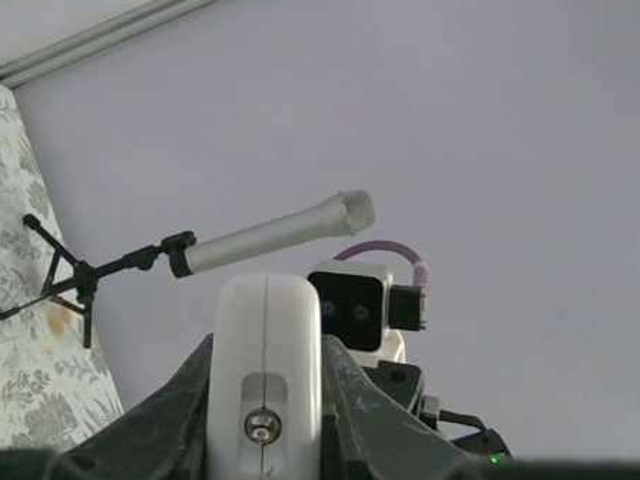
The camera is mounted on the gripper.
Q: distance between point <410, 126> and point <451, 182>?
Options: 14.2 cm | 9.9 cm | 6.9 cm
Answer: 9.9 cm
Depth reading at point <66, 271>?
Options: 353.4 cm | 82.6 cm | 170.8 cm | 39.9 cm
Answer: 82.6 cm
Tell me the distance from the viewpoint to point <153, 176>.
Options: 152.5 cm | 256.8 cm | 90.5 cm
Answer: 90.5 cm
Straight-line distance, point <325, 387> to point <637, 185>?
Options: 147.7 cm | 88.2 cm
Answer: 88.2 cm
Please estimate how far point <153, 176> lies from point <297, 430>.
Options: 24.2 cm | 86.4 cm | 45.7 cm
Answer: 86.4 cm
I'd like to know which is nearer the camera: point <637, 185> or point <325, 387>.
Options: point <325, 387> | point <637, 185>
Answer: point <325, 387>
What's the z-distance of point <297, 430> from the camera?
Options: 16.2 cm | 30.7 cm | 8.5 cm | 58.4 cm
Answer: 8.5 cm
